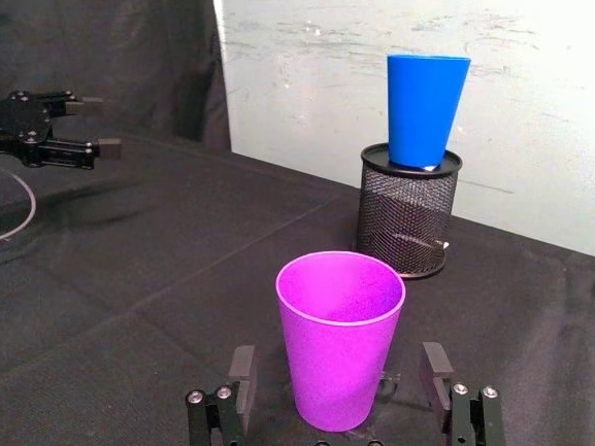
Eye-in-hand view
Nearer to camera: point (76, 199), or point (139, 265)?
Point (139, 265) is in front.
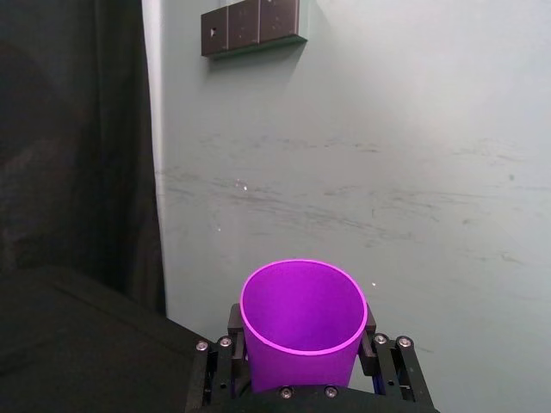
Nearer to camera: point (329, 247), or point (439, 65)?
Point (439, 65) is in front.
